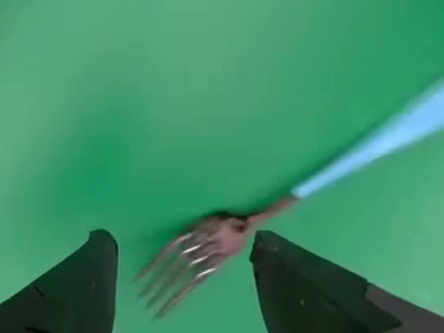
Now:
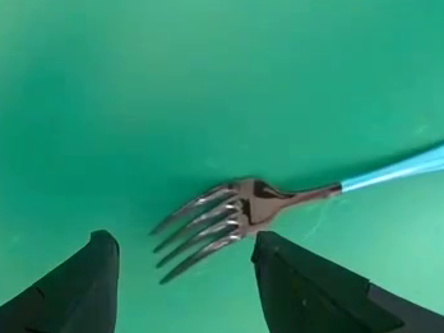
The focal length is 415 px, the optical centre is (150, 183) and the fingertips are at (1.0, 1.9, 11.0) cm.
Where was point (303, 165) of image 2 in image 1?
[257, 186]
